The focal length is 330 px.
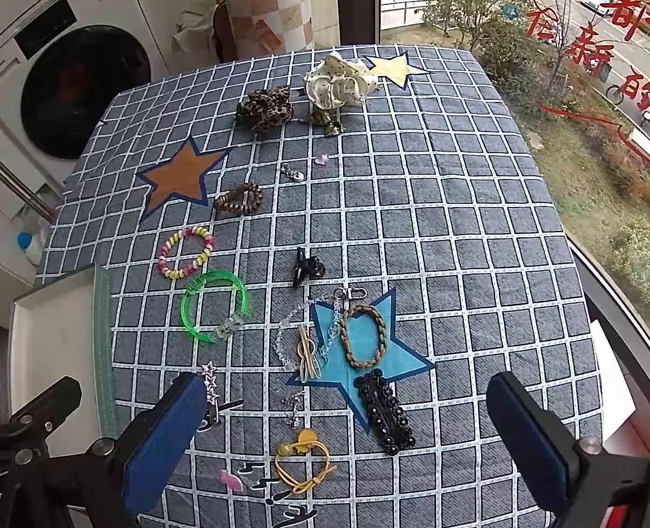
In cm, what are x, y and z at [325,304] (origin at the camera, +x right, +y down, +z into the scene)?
(0.0, 4.0, 33.0)

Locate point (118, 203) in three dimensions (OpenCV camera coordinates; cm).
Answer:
(-31.3, -9.4, 42.7)

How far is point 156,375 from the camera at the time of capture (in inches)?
12.29

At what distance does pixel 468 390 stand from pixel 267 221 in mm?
281

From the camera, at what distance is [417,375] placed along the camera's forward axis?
290 mm

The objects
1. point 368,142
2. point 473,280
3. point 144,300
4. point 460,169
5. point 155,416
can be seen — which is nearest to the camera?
point 155,416

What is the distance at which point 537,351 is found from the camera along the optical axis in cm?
28.2

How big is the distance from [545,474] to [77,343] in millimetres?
468

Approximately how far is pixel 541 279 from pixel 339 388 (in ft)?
0.822

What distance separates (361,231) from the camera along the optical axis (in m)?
0.362

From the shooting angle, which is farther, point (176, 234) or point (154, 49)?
point (154, 49)

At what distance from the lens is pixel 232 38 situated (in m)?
0.709

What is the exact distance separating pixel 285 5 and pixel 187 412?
82.3 cm

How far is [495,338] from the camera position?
29.5cm

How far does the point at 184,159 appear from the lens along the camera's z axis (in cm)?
44.5

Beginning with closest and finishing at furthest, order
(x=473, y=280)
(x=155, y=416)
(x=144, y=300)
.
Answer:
(x=155, y=416)
(x=473, y=280)
(x=144, y=300)

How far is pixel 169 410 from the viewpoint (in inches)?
3.34

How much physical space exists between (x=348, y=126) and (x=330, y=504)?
45.5cm

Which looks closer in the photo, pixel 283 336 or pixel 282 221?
pixel 283 336

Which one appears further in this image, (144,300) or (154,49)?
(154,49)

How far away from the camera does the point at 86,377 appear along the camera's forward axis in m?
0.312

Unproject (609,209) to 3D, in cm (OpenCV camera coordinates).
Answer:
(106.6, -22.6, 90.1)

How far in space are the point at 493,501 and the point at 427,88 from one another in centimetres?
56.8
